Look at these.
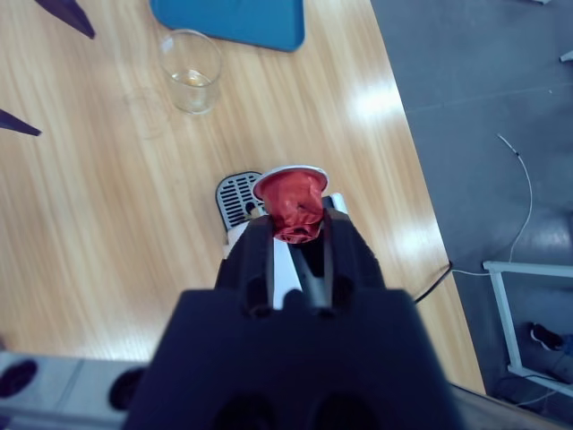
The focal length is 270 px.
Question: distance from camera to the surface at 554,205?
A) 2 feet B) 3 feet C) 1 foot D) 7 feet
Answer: D)

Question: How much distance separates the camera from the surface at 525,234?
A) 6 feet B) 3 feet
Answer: A)

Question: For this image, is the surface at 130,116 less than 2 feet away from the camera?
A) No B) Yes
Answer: B)

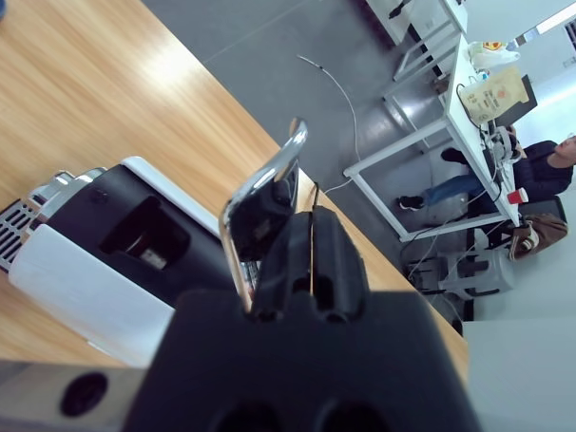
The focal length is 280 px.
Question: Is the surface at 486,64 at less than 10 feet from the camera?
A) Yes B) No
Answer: A)

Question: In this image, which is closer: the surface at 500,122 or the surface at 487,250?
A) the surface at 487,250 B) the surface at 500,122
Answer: B)

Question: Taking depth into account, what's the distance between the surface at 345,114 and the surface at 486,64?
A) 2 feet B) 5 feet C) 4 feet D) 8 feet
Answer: C)

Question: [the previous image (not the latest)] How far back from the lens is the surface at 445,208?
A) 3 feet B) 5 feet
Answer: B)

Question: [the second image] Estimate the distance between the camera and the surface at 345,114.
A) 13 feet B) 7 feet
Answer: B)

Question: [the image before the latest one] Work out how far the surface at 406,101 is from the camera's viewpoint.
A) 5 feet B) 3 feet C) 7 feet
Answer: A)

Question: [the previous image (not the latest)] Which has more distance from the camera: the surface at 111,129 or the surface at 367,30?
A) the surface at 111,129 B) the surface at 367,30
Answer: B)

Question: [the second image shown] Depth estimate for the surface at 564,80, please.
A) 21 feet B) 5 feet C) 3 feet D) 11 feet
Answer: D)

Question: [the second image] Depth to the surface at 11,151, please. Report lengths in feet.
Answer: 1 foot.

